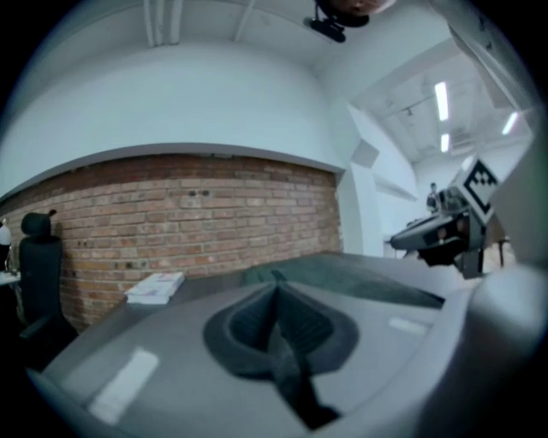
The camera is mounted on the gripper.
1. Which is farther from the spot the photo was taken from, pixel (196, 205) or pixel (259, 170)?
pixel (259, 170)
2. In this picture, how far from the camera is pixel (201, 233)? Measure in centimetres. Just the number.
61.3
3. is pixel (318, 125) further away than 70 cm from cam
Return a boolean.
true
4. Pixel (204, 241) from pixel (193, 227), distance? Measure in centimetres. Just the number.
8.9
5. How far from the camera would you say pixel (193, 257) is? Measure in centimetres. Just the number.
58.4
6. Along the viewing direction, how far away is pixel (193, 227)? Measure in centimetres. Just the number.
59.9
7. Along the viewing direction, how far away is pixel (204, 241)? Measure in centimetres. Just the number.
61.4
